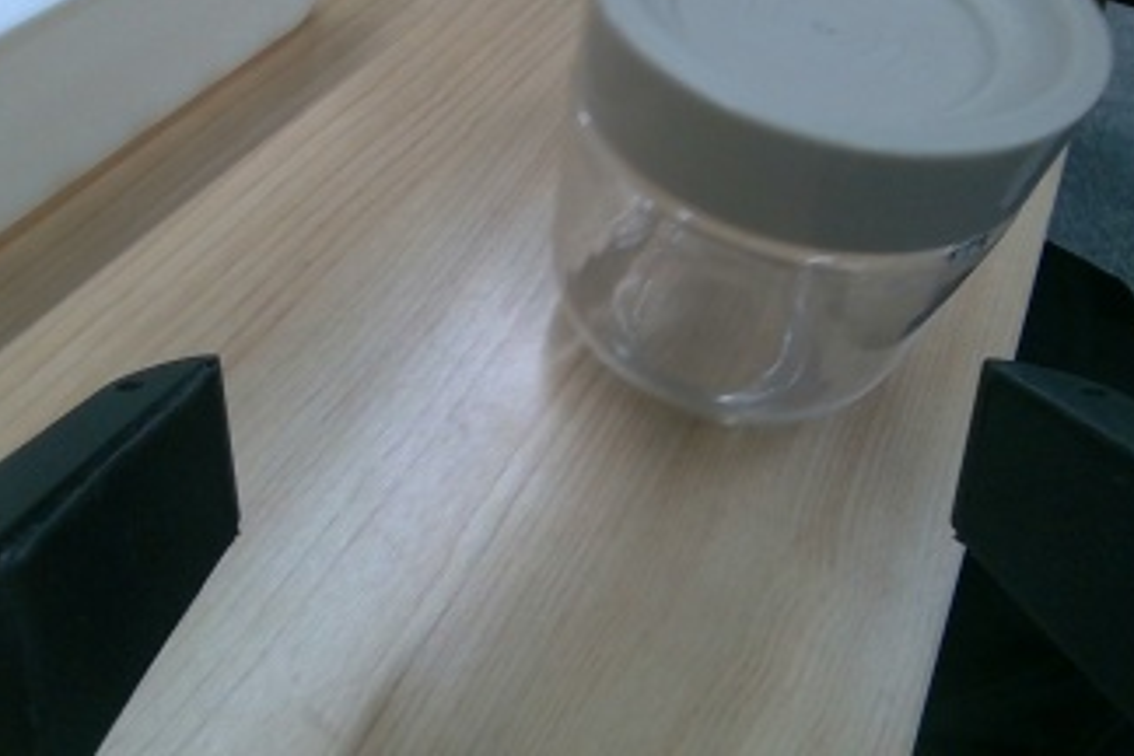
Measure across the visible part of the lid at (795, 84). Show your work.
Real size ≈ 7.6 cm
Opposite edges: (582, 84), (1104, 84)
Size in the image = 1104 − 582 = 522 px
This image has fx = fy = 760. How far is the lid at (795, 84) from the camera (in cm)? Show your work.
Depth = focal length × real size / size in the image = 760 × 7.6 / 522 = 11.1 cm
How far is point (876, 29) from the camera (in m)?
0.124
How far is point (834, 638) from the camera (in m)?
0.145
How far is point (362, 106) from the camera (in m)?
0.230
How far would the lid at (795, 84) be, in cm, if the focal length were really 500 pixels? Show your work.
Depth = focal length × real size / size in the image = 500 × 7.6 / 522 = 7.3 cm
